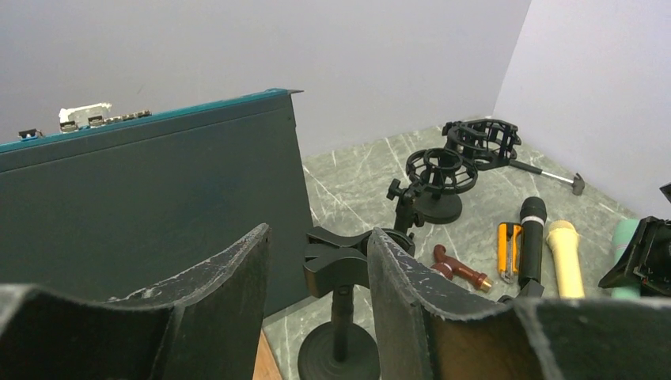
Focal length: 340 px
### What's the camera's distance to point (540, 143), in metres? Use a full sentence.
Point (540, 143) has a depth from the camera of 0.880 m.

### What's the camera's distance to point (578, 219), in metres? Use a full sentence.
Point (578, 219) has a depth from the camera of 0.670 m.

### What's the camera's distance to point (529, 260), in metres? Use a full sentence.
Point (529, 260) has a depth from the camera of 0.553 m.

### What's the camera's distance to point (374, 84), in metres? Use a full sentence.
Point (374, 84) has a depth from the camera of 0.776 m.

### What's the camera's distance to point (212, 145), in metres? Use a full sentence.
Point (212, 145) has a depth from the camera of 0.374 m.

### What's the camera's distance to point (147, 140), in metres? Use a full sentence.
Point (147, 140) has a depth from the camera of 0.340 m.

